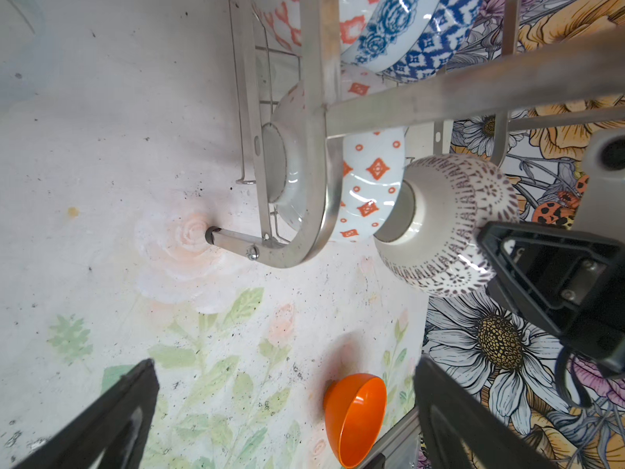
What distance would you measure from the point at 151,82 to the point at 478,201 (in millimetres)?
248

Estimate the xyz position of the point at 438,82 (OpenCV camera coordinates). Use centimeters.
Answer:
(3.5, -4.0, 7.7)

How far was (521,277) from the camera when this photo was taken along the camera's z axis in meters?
0.187

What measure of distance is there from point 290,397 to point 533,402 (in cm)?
54.8

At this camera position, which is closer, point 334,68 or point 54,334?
point 334,68

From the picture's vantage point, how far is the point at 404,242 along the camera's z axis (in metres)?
0.208

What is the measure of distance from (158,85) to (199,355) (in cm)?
22.2

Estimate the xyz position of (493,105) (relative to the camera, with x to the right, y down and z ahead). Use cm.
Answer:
(4.6, -3.1, 7.2)

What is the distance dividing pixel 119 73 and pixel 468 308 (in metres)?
0.756

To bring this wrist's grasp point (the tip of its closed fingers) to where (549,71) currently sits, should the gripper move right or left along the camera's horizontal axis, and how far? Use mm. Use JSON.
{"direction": "right", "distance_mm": 63}

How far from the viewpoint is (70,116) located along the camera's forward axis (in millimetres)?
155

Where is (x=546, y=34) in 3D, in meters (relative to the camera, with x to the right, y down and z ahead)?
(0.387, -0.312, 0.471)

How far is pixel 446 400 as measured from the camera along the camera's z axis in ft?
0.280

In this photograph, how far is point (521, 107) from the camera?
0.231 ft

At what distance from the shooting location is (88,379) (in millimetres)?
182

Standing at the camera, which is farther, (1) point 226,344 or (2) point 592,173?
(1) point 226,344

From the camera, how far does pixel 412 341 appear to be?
2.014ft

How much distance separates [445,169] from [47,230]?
0.276 metres

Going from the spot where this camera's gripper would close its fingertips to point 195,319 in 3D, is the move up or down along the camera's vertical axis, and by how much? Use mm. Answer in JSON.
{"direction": "down", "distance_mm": 26}

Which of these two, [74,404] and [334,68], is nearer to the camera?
[334,68]

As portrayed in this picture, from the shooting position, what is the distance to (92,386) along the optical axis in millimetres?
185

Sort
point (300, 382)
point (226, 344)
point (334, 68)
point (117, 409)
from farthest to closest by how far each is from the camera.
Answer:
point (300, 382), point (226, 344), point (334, 68), point (117, 409)

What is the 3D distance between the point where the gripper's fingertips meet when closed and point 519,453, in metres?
0.064

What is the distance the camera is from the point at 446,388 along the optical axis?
3.38 inches

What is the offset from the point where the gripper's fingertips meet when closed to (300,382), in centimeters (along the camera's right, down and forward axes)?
(-0.7, 13.6, 26.2)

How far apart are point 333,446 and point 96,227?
36.3cm

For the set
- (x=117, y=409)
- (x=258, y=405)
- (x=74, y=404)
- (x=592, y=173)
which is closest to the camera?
(x=117, y=409)
